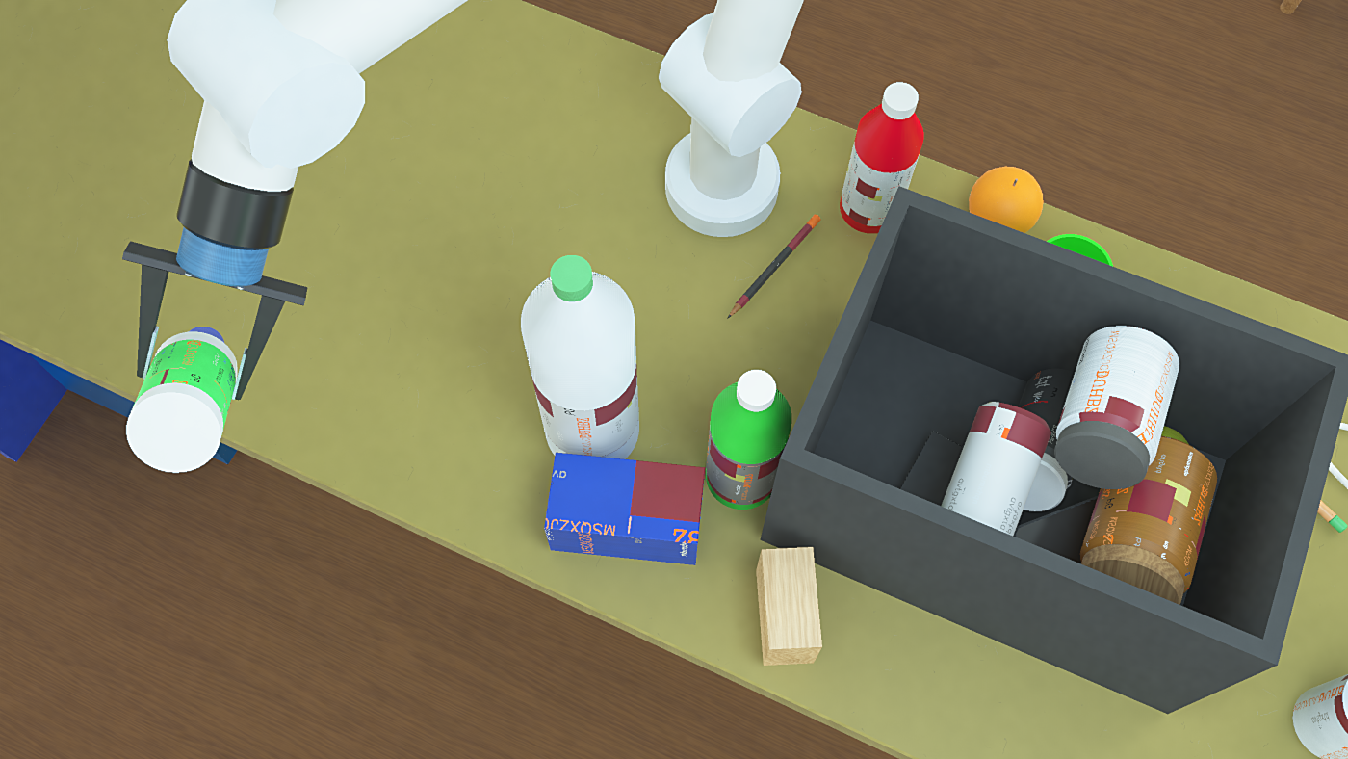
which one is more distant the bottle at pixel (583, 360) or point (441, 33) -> That's point (441, 33).
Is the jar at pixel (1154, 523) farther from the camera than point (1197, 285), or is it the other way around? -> It would be point (1197, 285).
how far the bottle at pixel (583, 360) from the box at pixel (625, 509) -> I get 18.5 cm.
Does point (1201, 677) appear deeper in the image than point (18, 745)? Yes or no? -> No.
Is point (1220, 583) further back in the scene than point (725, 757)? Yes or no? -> No.
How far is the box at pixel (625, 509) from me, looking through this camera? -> Roughly 112.7 cm.
